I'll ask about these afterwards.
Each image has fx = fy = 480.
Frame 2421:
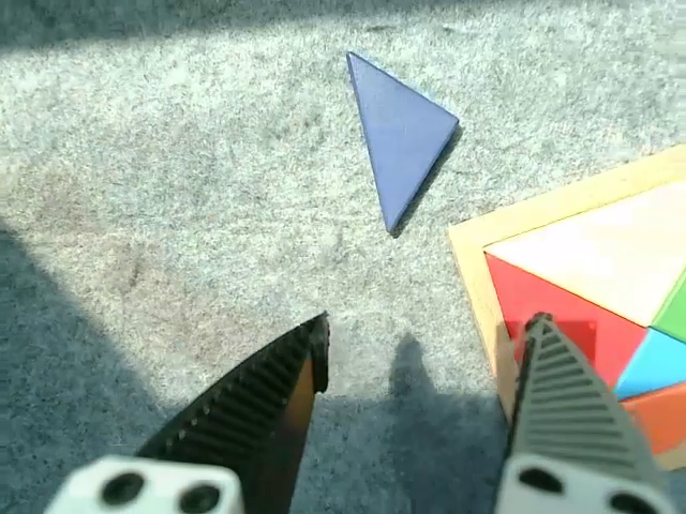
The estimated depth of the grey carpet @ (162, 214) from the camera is 0.198m.
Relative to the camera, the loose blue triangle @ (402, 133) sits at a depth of 0.178m.
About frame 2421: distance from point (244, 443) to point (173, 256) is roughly 0.128m
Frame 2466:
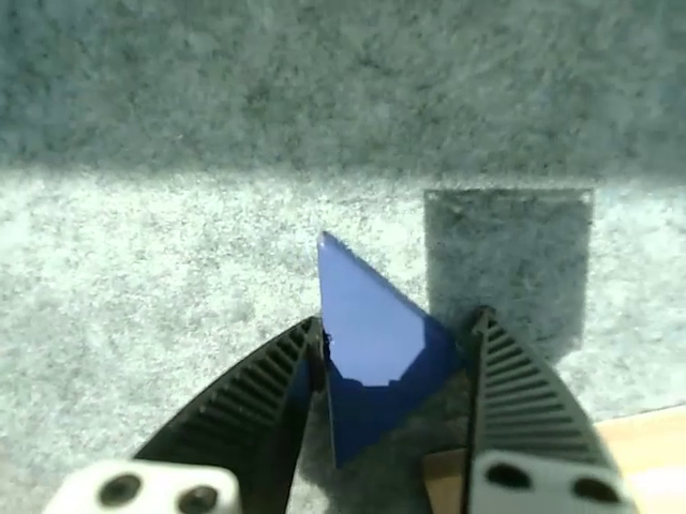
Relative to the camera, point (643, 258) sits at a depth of 0.108m.
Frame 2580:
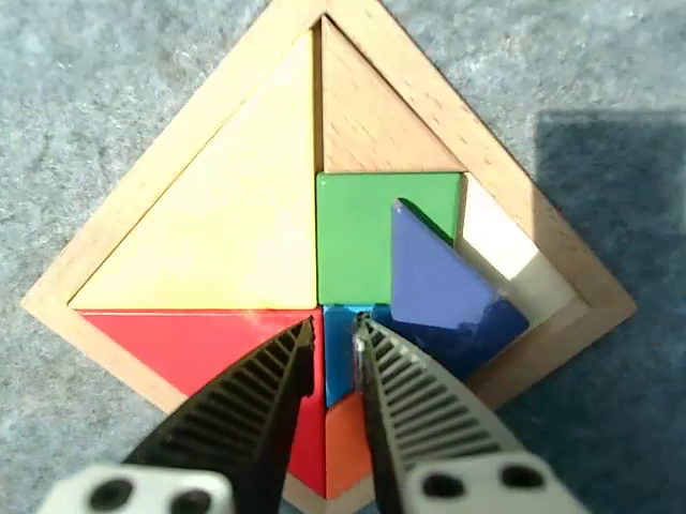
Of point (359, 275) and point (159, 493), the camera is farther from point (359, 275).
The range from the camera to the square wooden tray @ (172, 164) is 0.119m.
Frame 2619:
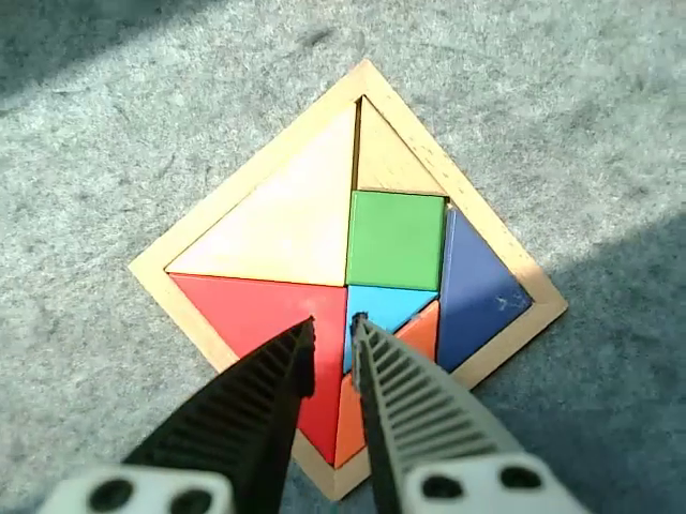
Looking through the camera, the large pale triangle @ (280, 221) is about 0.183m away.
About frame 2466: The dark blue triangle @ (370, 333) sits 0.114m from the camera.
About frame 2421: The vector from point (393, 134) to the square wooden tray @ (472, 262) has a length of 0.057m.
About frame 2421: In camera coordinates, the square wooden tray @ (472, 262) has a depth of 0.186m.
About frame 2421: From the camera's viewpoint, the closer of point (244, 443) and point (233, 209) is point (244, 443).
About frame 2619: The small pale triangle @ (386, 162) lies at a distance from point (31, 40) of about 0.147m.
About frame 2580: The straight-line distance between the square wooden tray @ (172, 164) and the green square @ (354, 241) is 0.049m.
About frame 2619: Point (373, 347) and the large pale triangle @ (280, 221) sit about 0.081m from each other.
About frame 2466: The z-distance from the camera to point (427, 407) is 0.128m.
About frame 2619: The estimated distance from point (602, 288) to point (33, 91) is 0.238m.
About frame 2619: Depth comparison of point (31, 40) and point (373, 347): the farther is point (31, 40).
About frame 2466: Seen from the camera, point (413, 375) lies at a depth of 0.117m.
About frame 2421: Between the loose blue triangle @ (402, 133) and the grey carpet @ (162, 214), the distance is 0.101m.
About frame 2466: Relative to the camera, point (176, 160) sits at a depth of 0.102m.
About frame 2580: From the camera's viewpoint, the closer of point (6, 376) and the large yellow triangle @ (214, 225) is the large yellow triangle @ (214, 225).
